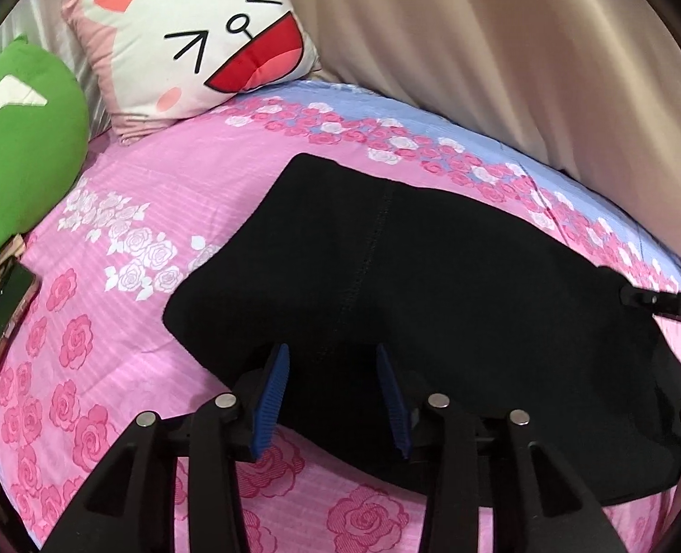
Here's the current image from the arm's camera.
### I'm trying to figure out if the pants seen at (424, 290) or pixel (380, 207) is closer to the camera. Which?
the pants seen at (424, 290)

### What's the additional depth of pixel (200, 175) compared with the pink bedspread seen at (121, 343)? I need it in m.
approx. 0.10 m

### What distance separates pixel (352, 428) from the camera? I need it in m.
approx. 0.11 m

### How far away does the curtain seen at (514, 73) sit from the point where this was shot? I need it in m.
approx. 0.25 m

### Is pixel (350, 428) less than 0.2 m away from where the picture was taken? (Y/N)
Y

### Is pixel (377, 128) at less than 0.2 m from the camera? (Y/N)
N

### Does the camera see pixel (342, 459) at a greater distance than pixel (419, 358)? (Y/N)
N

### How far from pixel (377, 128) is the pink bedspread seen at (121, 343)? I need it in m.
approx. 0.35 m

